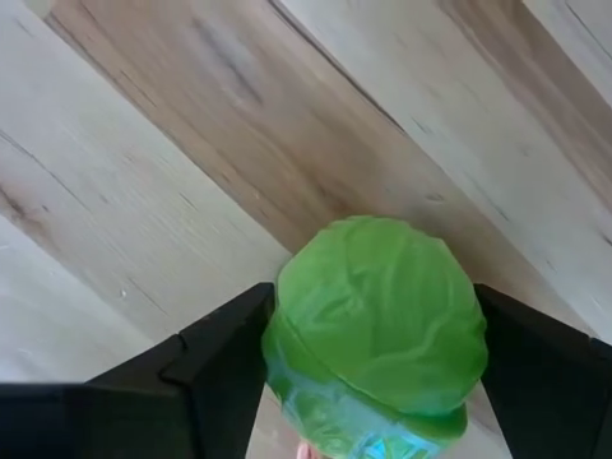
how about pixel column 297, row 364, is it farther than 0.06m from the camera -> yes
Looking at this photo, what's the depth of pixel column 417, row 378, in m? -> 0.077
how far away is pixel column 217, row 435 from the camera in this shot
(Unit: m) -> 0.069
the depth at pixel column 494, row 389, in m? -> 0.087
